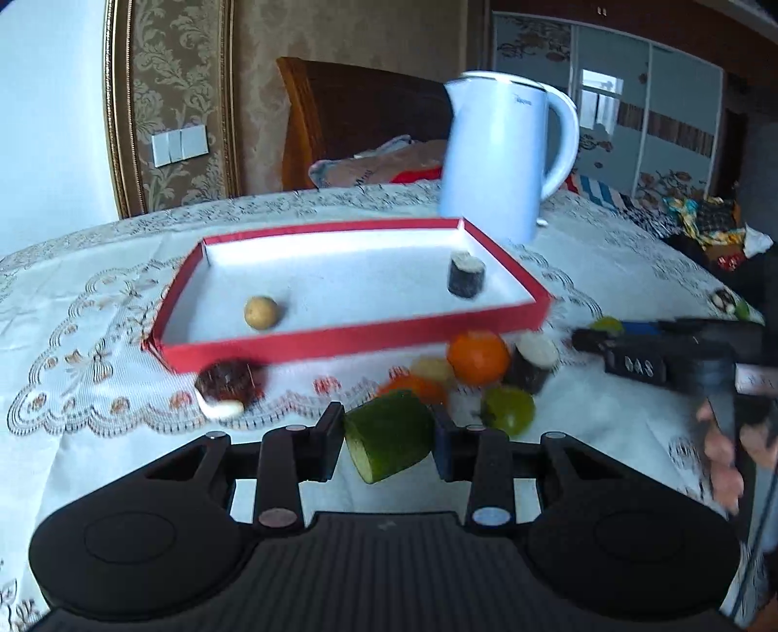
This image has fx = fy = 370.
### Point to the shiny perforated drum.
no shiny perforated drum in this image

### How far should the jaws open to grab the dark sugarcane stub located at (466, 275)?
3.5cm

